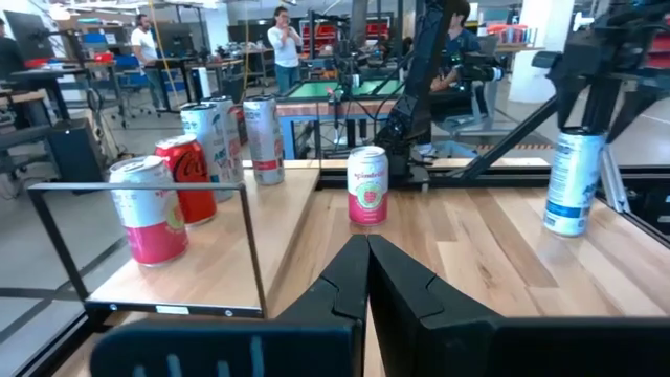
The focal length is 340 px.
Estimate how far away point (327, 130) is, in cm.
218.4
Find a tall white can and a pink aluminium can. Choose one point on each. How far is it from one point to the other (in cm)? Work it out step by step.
Tall white can: at (224, 104), depth ≈ 56.7 cm
Pink aluminium can: at (369, 161), depth ≈ 51.8 cm
Gap across the image ≈ 25.8 cm
Depth gap = 56.7 - 51.8 = 4.9 cm
Distance = sqrt(gap across the image^2 + depth gap^2) = sqrt(25.8^2 + 4.9^2) = 26.3 cm
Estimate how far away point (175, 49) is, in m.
4.256
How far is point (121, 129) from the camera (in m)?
4.520
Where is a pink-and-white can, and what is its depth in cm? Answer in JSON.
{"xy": [148, 207], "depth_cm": 38.3}
